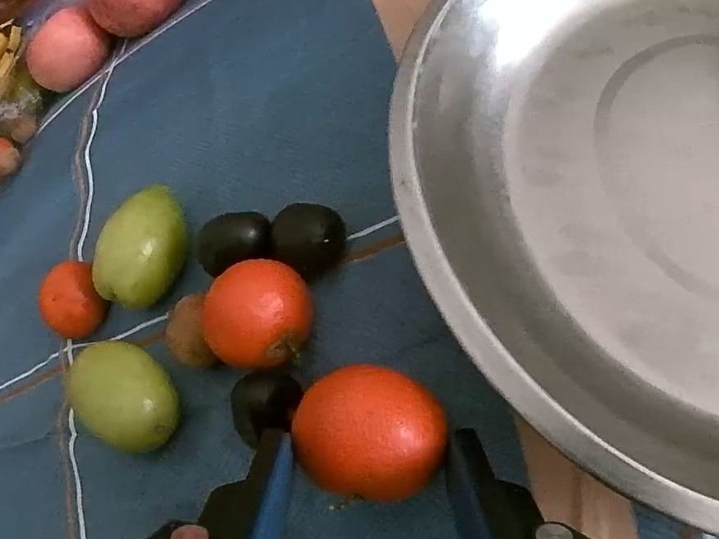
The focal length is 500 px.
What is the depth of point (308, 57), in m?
0.210
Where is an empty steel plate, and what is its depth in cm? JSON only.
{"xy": [703, 210], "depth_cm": 12.8}
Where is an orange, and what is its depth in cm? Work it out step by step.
Pixel: (371, 431)
Opposite edges: (356, 497), (381, 366)
Span in pixels = √((381 − 356)² + (497 − 366)²) = 133 px
True span ≈ 3.3 cm
Distance from the camera = focal length × true span ÷ span in pixels = 500 × 3.3 ÷ 133 = 12.4 cm
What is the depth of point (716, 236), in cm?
12.4
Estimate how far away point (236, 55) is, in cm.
23.5
